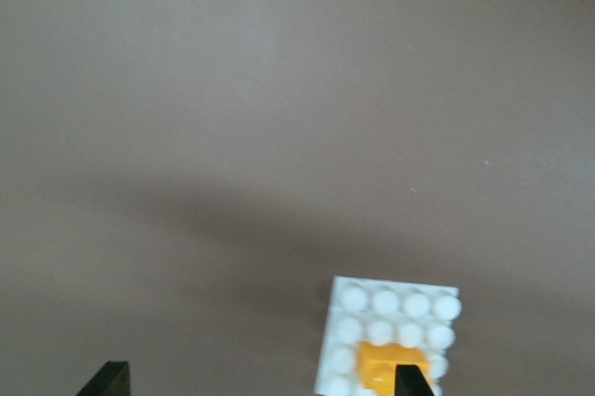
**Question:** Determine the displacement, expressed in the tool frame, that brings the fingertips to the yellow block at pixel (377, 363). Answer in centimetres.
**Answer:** 9.3 cm to the right, 11.7 cm down, 26.2 cm forward.

